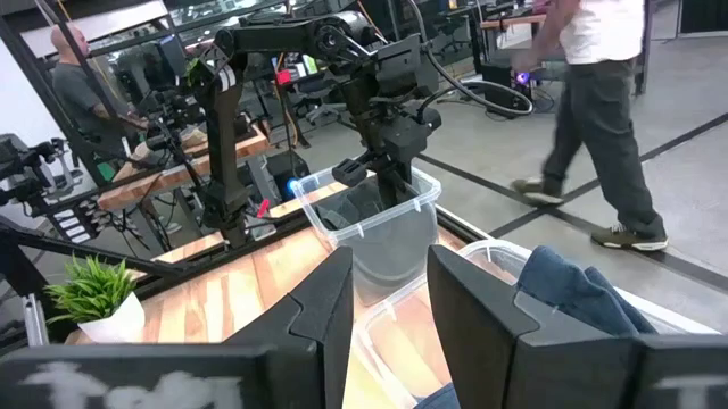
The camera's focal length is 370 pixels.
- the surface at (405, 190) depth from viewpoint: 0.58 meters
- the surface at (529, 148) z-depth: 2.87 meters
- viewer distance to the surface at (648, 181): 2.08 meters
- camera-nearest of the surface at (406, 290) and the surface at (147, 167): The surface at (406, 290)
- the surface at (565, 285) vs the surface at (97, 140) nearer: The surface at (565, 285)
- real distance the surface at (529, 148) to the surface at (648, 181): 0.91 meters
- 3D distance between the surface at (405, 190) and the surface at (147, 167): 1.61 meters
